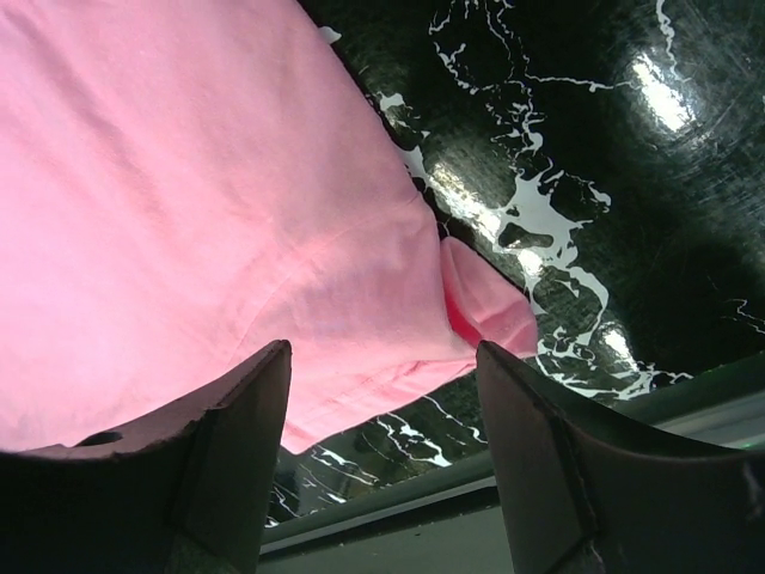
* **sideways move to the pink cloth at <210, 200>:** 0.066 m to the left.
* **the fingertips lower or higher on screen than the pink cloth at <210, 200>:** Lower.
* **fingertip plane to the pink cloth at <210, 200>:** 0.062 m.
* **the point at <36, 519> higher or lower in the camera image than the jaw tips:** Lower.
